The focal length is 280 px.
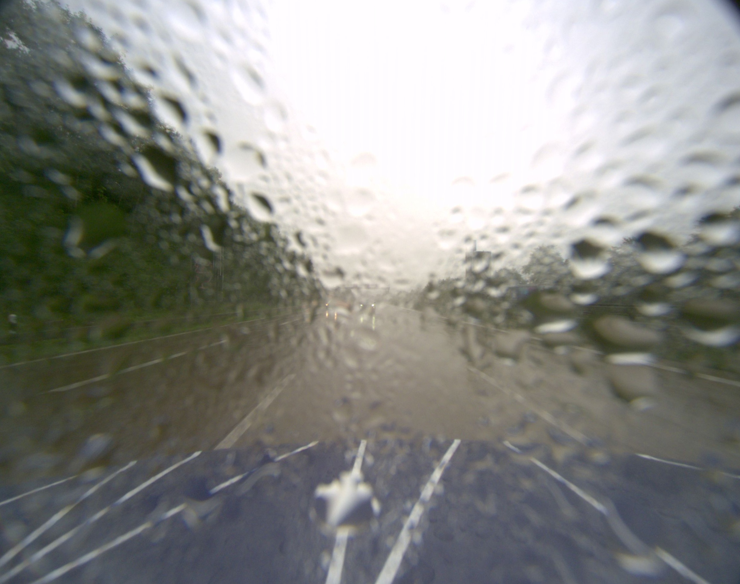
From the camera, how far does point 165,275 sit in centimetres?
2117

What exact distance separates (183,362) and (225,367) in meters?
1.79

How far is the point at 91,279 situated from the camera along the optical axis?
14.5 metres

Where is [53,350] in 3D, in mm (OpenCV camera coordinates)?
(-10873, 2007, 9163)

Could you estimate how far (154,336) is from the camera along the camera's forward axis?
42.5 ft

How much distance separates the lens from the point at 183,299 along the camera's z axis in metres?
22.6

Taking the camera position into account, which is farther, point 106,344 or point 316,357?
point 106,344

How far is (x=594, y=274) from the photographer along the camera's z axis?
37871 millimetres

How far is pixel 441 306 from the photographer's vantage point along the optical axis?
90.6ft

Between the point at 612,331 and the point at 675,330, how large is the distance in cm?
126

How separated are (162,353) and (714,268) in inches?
1649

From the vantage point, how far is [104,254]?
15658 mm

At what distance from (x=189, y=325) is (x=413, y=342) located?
16893 mm

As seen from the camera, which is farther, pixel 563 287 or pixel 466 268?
pixel 563 287

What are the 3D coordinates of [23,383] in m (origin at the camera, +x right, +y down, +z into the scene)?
(-7.73, 2.03, 5.91)

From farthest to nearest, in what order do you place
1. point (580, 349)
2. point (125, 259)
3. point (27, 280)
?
point (125, 259) → point (27, 280) → point (580, 349)

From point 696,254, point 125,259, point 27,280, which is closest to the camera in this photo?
point 27,280

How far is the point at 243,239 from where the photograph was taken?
4288 cm

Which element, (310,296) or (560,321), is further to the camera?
(310,296)

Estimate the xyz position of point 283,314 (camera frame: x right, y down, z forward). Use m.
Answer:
(-10.00, 2.68, 31.65)

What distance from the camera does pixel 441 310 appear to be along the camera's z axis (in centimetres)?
2638

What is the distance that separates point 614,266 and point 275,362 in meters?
42.2

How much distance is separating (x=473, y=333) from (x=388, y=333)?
3925 mm
